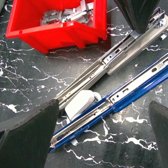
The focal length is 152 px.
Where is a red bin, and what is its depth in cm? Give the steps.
Pixel: (61, 34)
Opposite edges: (7, 26), (106, 26)
Size in the image = 106 - 7 = 99 px
Real size ≈ 18.5 cm
Depth = focal length · real size / size in the image = 152 · 18.5 / 99 = 28.4 cm
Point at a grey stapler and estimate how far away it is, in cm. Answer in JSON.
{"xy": [128, 49], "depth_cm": 27.0}
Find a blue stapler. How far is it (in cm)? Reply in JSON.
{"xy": [134, 84], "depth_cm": 24.1}
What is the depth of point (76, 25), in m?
0.243
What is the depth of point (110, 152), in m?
0.250
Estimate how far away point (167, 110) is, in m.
0.114
